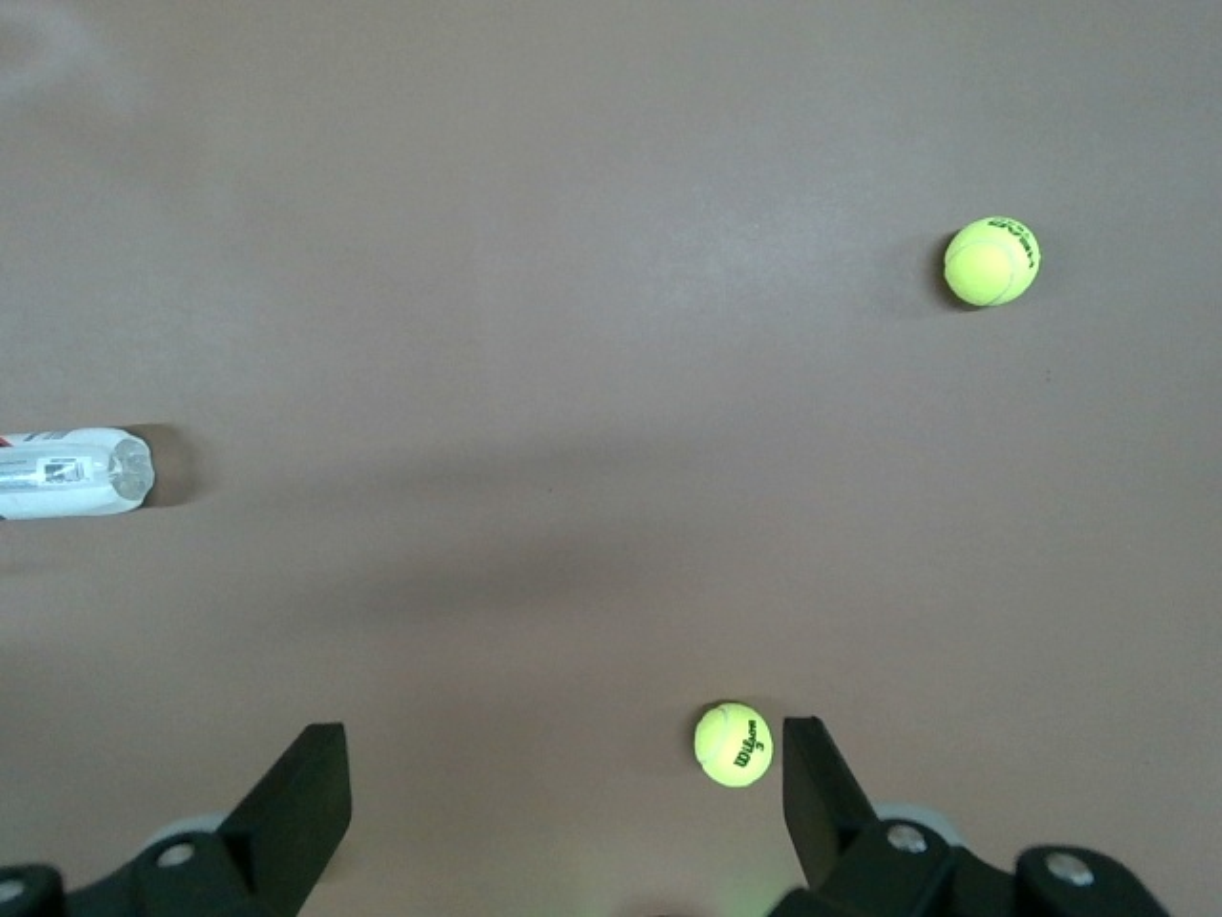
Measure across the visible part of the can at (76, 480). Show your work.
Physical span ≈ 7.2 cm
Edge pixels: (74, 431), (79, 515)
Span in the image = √((79 − 74)² + (515 − 431)²) = 84 px
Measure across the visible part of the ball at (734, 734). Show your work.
Physical span ≈ 7.0 cm
Edge pixels: (734, 702), (734, 788)
Span in the image = 788 − 702 = 86 px
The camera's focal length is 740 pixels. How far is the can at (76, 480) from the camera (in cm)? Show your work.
Depth = focal length × physical span / span in the image = 740 × 7.2 / 84 = 63.4 cm
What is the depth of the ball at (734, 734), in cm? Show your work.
Depth = focal length × physical span / span in the image = 740 × 7.0 / 86 = 60.2 cm
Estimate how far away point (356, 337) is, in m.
0.634
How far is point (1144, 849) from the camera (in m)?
0.686
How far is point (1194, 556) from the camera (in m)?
0.636
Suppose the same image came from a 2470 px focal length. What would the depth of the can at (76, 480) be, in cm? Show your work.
Depth = focal length × physical span / span in the image = 2470 × 7.2 / 84 = 211.7 cm
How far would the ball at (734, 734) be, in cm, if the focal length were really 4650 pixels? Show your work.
Depth = focal length × physical span / span in the image = 4650 × 7.0 / 86 = 378.5 cm
